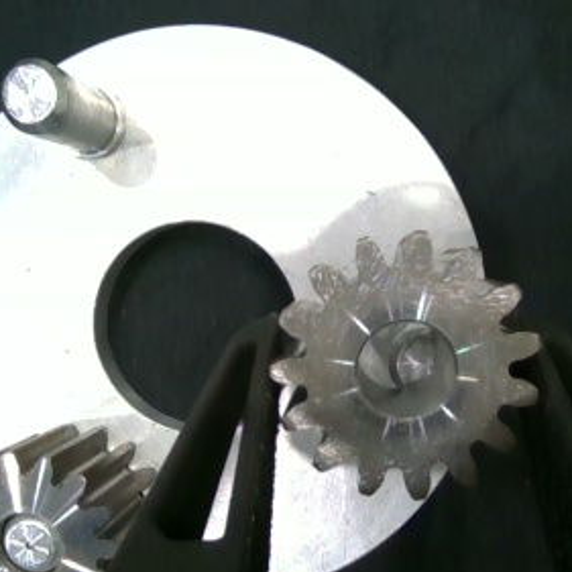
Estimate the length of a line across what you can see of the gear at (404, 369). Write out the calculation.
Real span ≈ 3.6 cm
Edge pixels: (400, 468), (410, 234)
Span in pixels = √((410 - 400)² + (468 - 234)²) = 234 px
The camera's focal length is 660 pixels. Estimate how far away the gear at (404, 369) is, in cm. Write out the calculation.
Depth = focal length · real span / span in pixels = 660 · 3.6 / 234 = 10.2 cm
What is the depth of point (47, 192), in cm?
15.6
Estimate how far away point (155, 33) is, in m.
0.15
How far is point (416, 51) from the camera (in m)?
0.15
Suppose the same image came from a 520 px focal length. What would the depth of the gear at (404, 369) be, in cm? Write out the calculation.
Depth = focal length · real span / span in pixels = 520 · 3.6 / 234 = 8.0 cm
